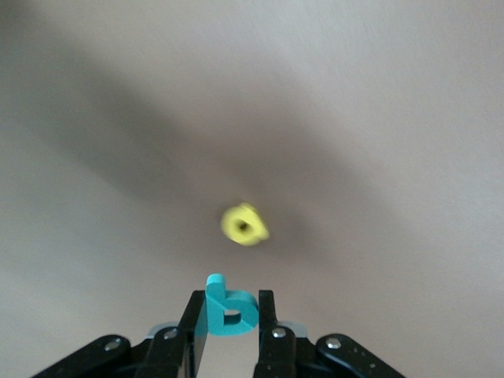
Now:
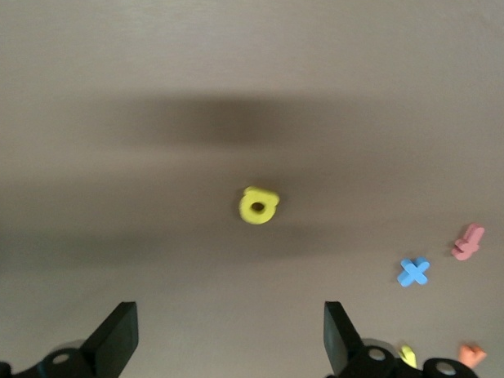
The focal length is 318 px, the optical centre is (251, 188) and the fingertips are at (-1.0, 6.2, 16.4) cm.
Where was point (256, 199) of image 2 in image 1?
[247, 219]
